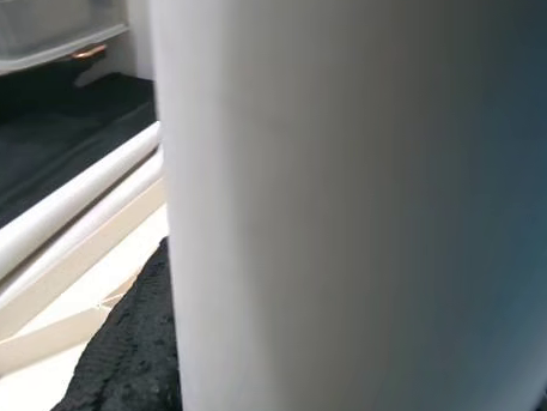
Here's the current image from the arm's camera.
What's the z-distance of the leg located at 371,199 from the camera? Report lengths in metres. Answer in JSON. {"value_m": 0.044}
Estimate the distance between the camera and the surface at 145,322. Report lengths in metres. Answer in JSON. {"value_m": 0.068}
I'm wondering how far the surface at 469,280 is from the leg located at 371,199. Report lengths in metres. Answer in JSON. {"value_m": 0.014}
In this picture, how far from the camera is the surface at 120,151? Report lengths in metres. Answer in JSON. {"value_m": 0.509}
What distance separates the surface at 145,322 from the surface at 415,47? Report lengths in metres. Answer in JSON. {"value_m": 0.051}
